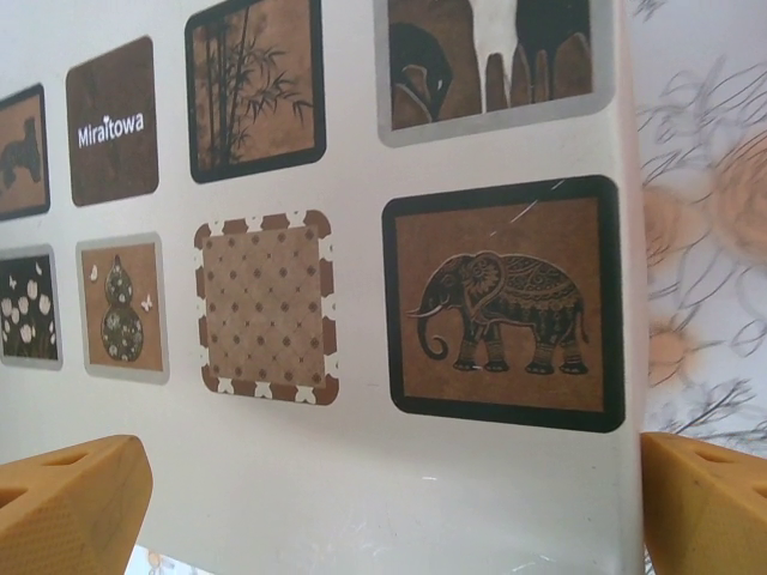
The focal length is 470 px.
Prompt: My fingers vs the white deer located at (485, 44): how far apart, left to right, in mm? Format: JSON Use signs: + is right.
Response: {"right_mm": 18}

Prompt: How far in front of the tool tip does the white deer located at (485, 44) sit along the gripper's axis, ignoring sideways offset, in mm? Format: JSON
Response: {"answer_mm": 26}

